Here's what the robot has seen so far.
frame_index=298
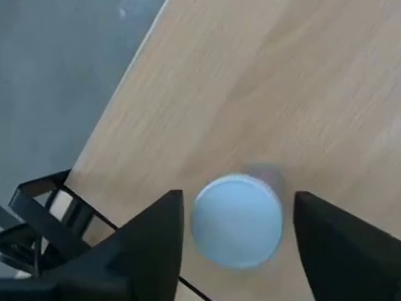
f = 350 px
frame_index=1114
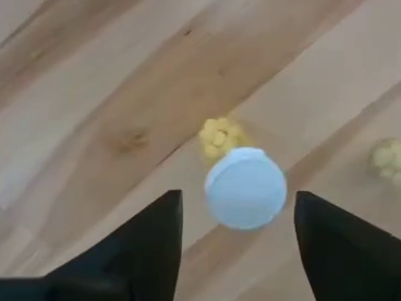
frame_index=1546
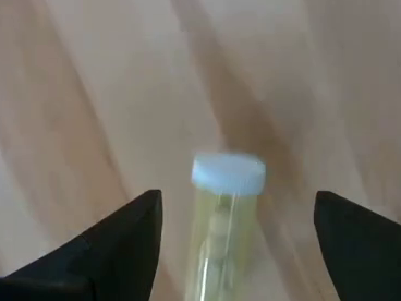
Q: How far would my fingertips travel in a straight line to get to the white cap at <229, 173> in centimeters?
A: 2.5 cm
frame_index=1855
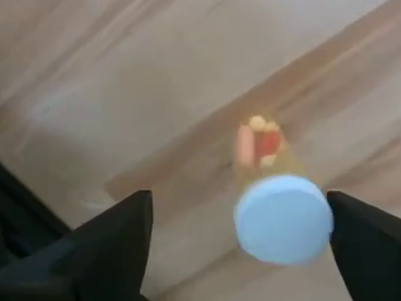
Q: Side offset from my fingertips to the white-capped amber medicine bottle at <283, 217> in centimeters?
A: Right: 1.0 cm
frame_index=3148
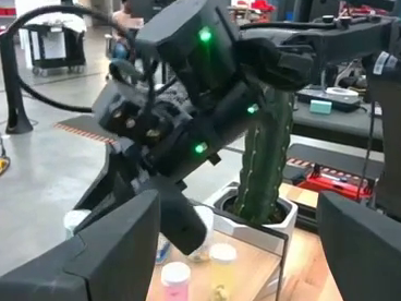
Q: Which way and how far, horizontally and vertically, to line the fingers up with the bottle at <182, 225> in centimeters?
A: Left: 3.0 cm, down: 9.1 cm
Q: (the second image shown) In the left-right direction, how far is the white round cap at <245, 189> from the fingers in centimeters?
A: Right: 0.2 cm
